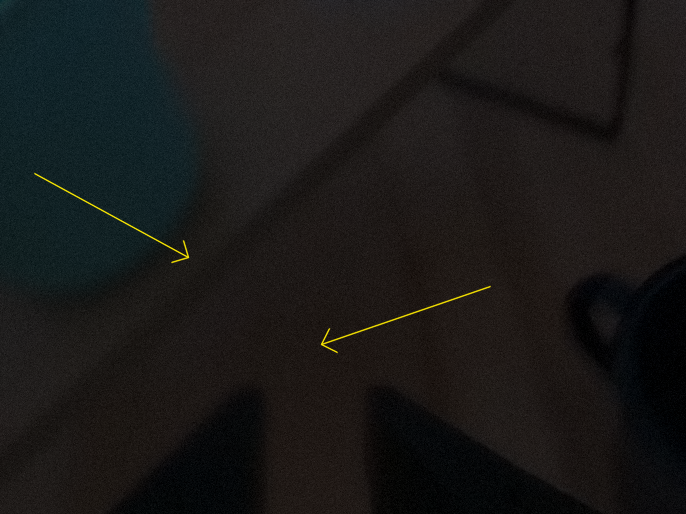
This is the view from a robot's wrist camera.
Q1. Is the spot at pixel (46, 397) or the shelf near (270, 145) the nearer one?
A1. spot at pixel (46, 397)

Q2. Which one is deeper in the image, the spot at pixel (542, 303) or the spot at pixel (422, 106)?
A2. spot at pixel (422, 106)

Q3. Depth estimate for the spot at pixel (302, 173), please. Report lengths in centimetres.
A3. 22.2

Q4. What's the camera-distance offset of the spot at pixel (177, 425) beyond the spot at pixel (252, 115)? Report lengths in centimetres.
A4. 9.7

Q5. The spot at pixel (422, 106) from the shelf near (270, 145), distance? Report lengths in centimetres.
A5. 23.6

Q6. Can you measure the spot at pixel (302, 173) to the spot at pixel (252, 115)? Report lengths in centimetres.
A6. 3.7

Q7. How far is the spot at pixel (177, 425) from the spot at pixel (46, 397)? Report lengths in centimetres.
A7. 16.1

